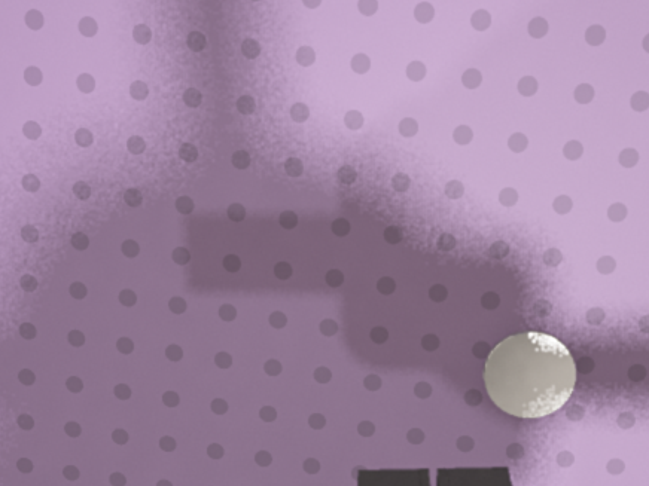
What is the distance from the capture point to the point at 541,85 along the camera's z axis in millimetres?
144

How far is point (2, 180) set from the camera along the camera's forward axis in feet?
0.538

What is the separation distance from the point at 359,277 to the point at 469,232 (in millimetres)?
26

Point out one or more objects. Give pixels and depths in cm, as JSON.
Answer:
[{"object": "coin", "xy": [529, 373], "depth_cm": 15.4}]

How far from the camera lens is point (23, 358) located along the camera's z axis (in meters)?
0.172

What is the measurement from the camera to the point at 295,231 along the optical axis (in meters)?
0.157

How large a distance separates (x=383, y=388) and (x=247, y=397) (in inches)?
1.23

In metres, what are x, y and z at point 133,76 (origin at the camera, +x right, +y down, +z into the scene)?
(-0.040, -0.035, 0.156)

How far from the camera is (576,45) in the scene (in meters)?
0.142

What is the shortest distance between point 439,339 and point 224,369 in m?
0.049

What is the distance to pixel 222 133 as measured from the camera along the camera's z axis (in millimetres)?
155

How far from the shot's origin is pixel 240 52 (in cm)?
15.1

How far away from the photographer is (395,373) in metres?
0.160

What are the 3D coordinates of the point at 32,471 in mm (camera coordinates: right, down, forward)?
(-70, 55, 177)
